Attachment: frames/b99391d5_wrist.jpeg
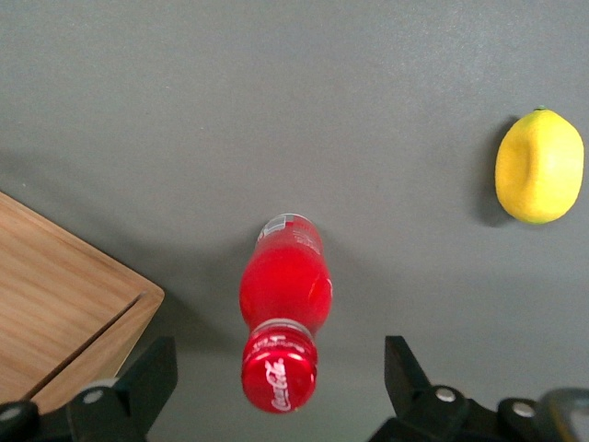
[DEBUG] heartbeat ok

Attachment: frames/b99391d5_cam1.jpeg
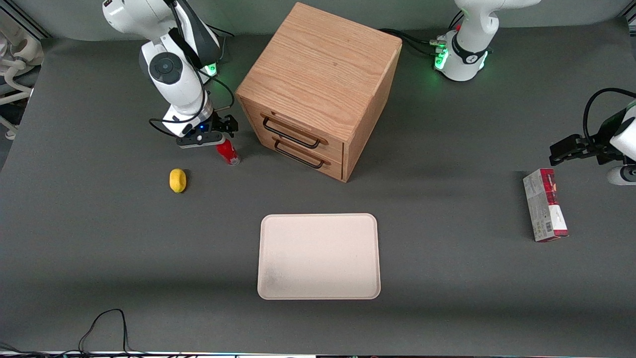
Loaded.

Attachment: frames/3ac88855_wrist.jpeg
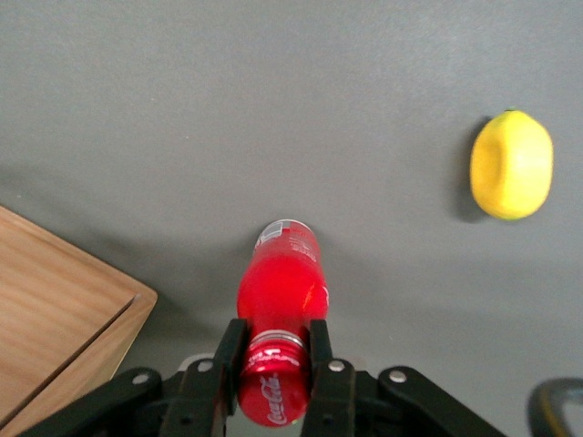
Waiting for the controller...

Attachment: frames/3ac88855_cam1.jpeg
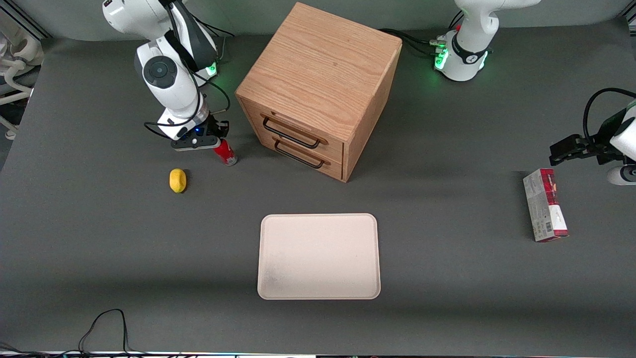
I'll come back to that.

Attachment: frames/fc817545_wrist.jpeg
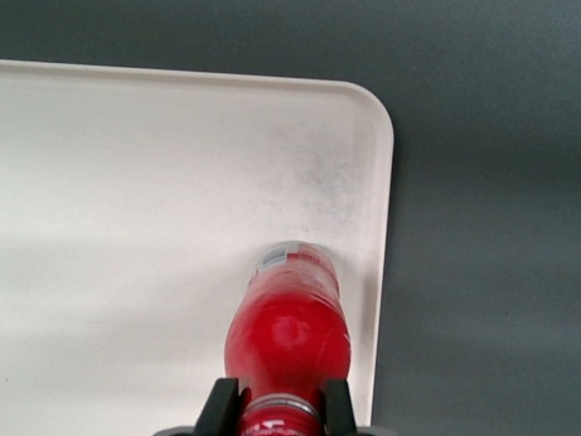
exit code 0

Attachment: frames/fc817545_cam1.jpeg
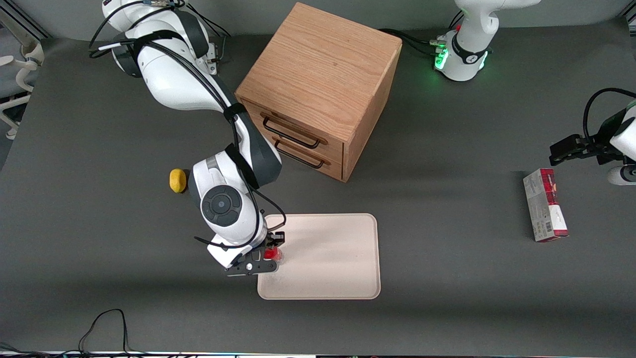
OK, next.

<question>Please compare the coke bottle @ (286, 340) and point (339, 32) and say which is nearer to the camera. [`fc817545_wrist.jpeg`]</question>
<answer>the coke bottle @ (286, 340)</answer>
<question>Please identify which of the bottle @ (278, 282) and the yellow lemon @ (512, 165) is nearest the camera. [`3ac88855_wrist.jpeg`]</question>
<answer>the bottle</answer>
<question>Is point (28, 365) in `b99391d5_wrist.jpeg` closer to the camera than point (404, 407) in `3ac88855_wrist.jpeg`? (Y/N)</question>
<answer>N</answer>
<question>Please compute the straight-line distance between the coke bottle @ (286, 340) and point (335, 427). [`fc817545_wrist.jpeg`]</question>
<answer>around 4.9 cm</answer>
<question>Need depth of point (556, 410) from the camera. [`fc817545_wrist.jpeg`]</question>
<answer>around 31.3 cm</answer>
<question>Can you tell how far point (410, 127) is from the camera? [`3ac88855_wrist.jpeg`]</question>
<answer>around 29.5 cm</answer>
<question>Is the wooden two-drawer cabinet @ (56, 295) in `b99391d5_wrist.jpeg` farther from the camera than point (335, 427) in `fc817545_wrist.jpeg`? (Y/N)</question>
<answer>Y</answer>
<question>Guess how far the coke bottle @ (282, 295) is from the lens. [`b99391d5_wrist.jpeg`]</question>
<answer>around 16.3 cm</answer>
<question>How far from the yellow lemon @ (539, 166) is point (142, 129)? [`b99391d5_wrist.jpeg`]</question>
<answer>around 29.8 cm</answer>
